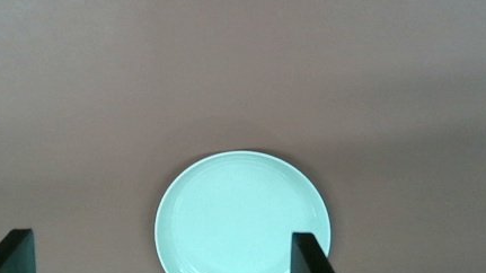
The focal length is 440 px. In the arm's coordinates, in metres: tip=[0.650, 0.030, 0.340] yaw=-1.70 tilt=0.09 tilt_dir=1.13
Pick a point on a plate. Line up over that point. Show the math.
Plate: pixel (229, 216)
Going straight down, the gripper lands at: (210, 109)
Offset right in the picture ≈ 0.021 m
Offset up in the picture ≈ -0.127 m
Picture right, in the arm's axes = (cos(yaw), sin(yaw)) = (cos(-1.70), sin(-1.70)) = (-0.129, -0.992)
Picture up, in the arm's axes = (-sin(yaw), cos(yaw)) = (0.992, -0.129)
Move = offset right × picture right + offset up × picture up = 0.021 × (-0.129, -0.992) + (-0.127) × (0.992, -0.129) = (-0.129, -0.004) m
New position = tip + move = (0.650, 0.030) + (-0.129, -0.004) = (0.521, 0.026) m
Distance to move = √((-0.129)² + (-0.004)²) = 0.129 m
Lined up before the move (within 0.02 m)? 0.129 ≥ 0.02, so no
